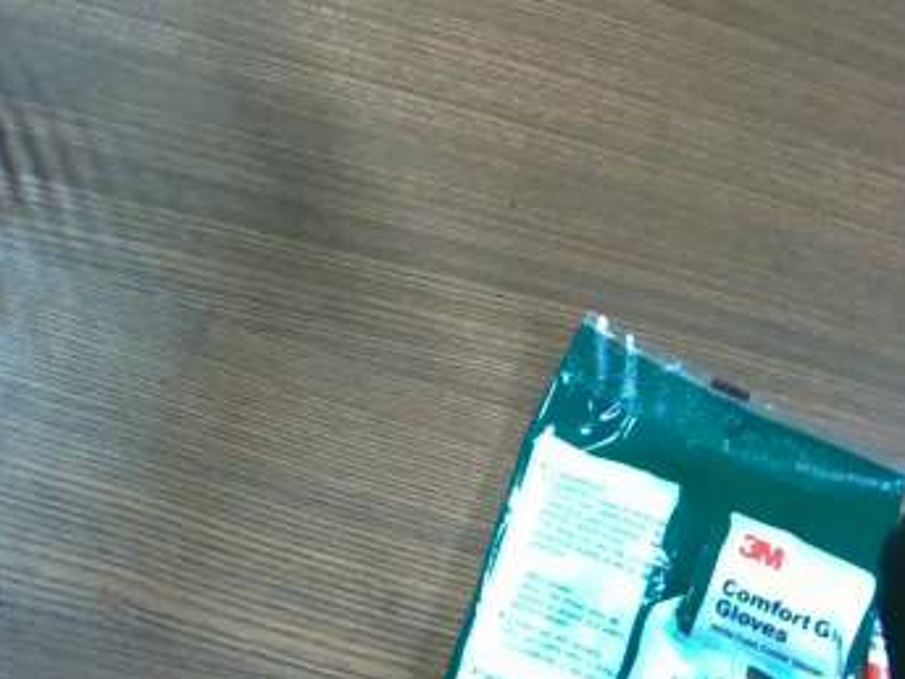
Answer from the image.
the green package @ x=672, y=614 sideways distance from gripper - right 8 centimetres
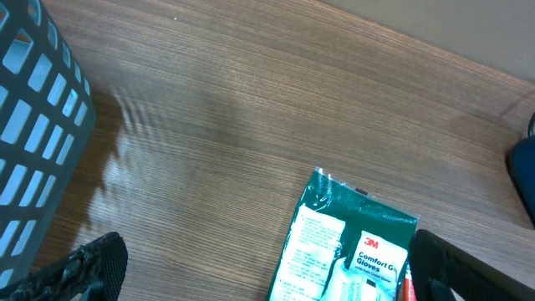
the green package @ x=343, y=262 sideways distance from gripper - right 8 centimetres
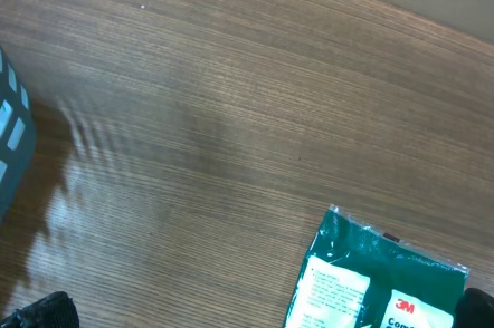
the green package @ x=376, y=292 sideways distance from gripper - right 9 centimetres
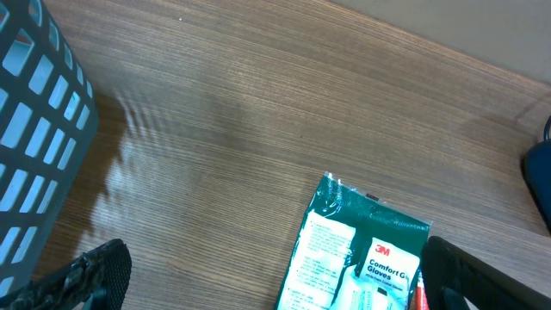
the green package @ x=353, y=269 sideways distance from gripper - right 8 centimetres
